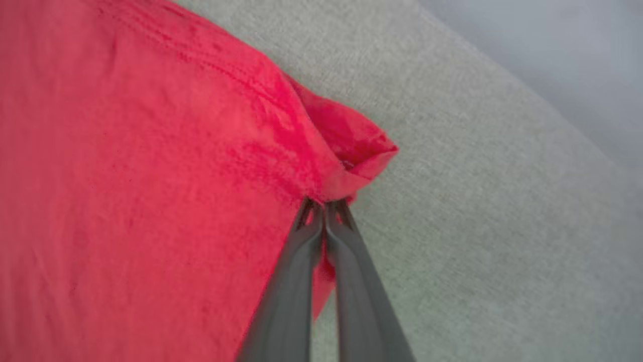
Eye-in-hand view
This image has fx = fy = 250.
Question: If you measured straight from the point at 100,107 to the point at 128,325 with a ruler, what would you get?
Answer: 0.122 meters

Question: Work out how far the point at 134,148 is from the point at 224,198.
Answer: 0.055 meters

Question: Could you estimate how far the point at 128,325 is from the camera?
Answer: 0.132 meters

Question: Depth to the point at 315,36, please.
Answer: 0.140 meters

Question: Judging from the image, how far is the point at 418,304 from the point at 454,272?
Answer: 0.028 meters

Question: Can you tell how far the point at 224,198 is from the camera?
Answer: 0.133 meters

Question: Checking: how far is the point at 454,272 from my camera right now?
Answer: 0.139 meters

